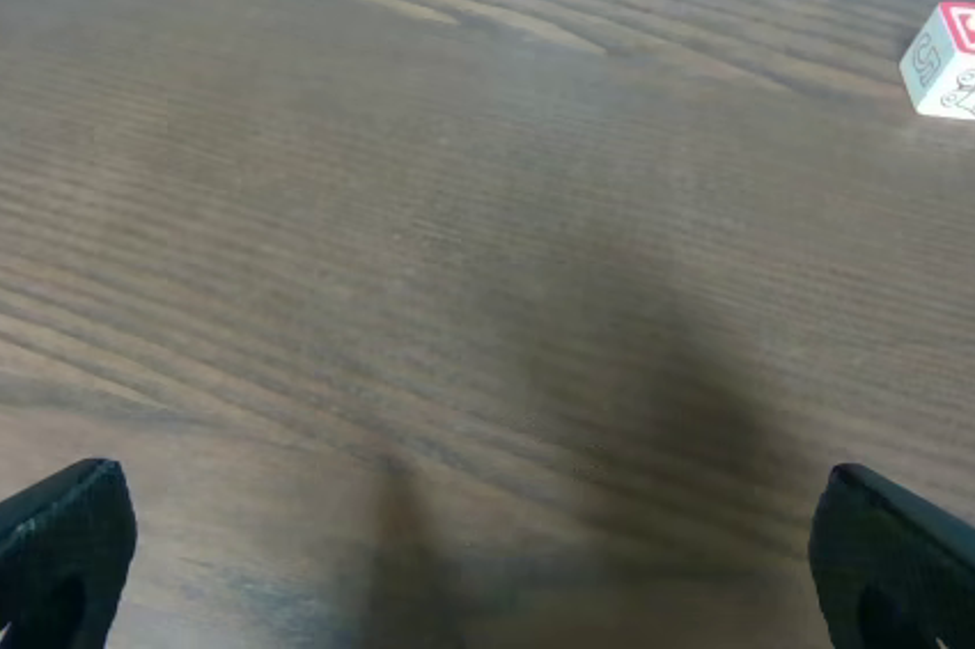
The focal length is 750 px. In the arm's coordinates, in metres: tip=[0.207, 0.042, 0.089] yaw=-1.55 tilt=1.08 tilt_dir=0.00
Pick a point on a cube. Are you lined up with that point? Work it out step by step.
Cube: at (973, 56)
Where the gripper would land if lowered straight down: (444, 628)
Offset right in the image ~ 0.181 m
Offset up in the image ~ 0.176 m
Image right, in the arm's axes = (cos(yaw), sin(yaw)) = (cos(-1.55), sin(-1.55)) = (0.021, -1.000)
Image up, in the arm's axes = (-sin(yaw), cos(yaw)) = (1.000, 0.021)
Move = offset right * image right + offset up * image up = 0.181 * (0.021, -1.000) + 0.176 * (1.000, 0.021) = (0.180, -0.177) m
Goal = tip + move = (0.207, 0.042) + (0.180, -0.177) = (0.387, -0.135) m
Distance to move = sqrt(0.180**2 + (-0.177)**2) = 0.252 m
Lined up (within 0.02 m)? 0.252 >= 0.02, so no
